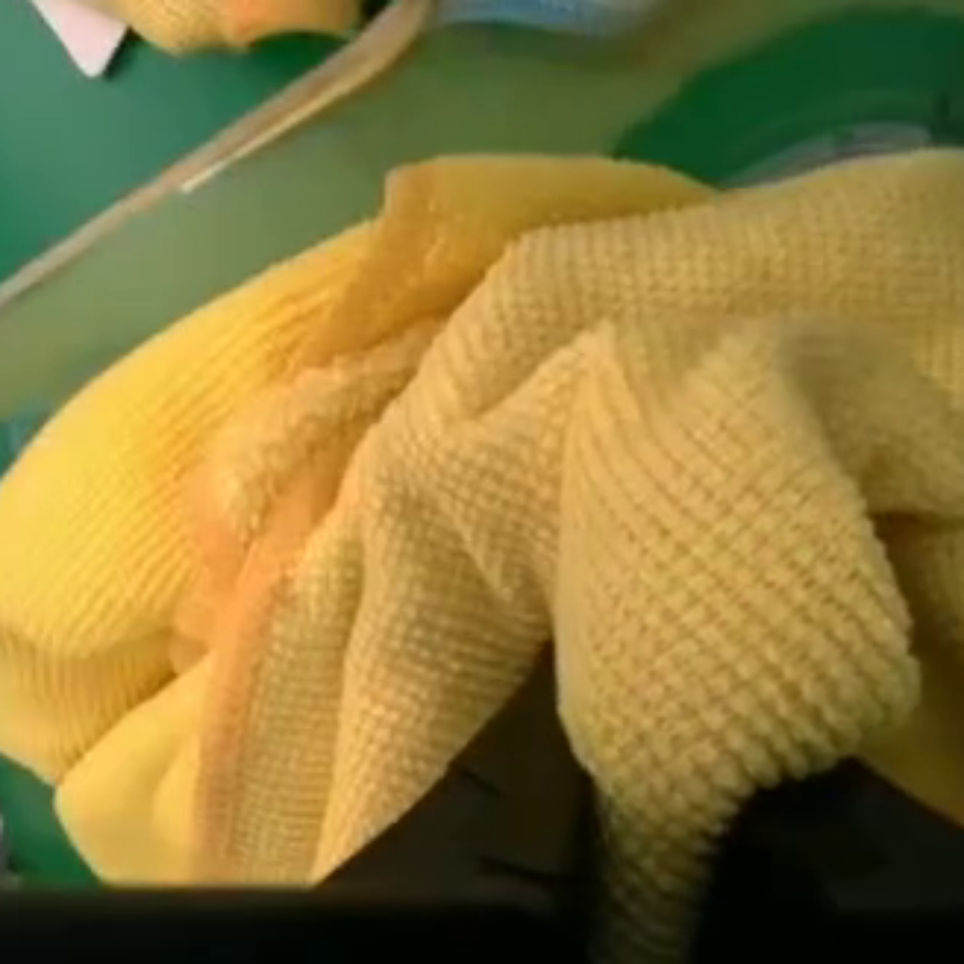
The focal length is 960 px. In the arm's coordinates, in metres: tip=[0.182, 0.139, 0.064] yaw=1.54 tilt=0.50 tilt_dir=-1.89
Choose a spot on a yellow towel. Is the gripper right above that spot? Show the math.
Yellow towel: pixel (692, 739)
Going straight down, the gripper lands at: (767, 567)
Gap right in the image ≈ 0.018 m (measured in the arm's xy plane; from this camera angle, the point appears left of the landing spot)
Gap up in the image ≈ 0.012 m (measured in the arm's xy plane; from this camera angle, the point appears below the landing spot)
Image right, in the arm's axes = (cos(yaw), sin(yaw)) = (cos(1.54), sin(1.54)) = (0.031, 1.000)
Image up, in the arm's axes = (-sin(yaw), cos(yaw)) = (-1.000, 0.031)
Move = gap right × image right + gap up × image up = 0.018 × (0.031, 1.000) + 0.012 × (-1.000, 0.031) = (-0.011, 0.018) m
Goal = tip + move = (0.182, 0.139) + (-0.011, 0.018) = (0.171, 0.157) m
Length of the move = √((-0.011)² + 0.018²) = 0.021 m
Lined up (within 0.02 m)? 0.021 ≥ 0.02, so no
